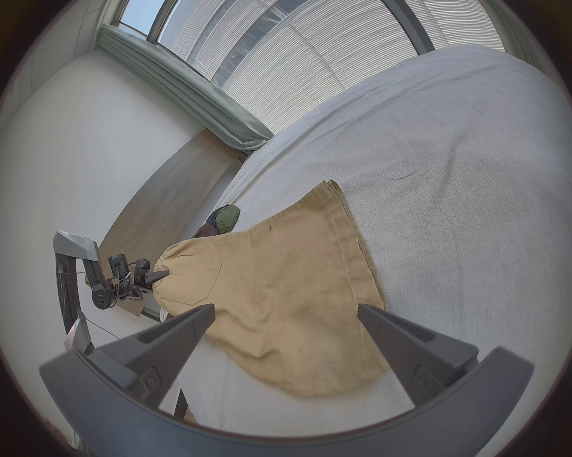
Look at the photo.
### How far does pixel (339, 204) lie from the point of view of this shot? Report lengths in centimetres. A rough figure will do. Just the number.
20

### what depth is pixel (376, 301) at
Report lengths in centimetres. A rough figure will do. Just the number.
11

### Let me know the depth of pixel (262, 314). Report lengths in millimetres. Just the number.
178

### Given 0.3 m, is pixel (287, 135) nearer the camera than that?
Nope.

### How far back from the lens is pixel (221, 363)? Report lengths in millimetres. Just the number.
189

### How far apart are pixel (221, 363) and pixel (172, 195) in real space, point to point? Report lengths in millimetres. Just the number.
1043

